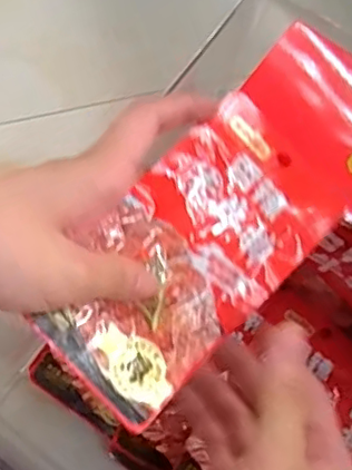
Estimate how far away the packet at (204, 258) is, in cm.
29.7
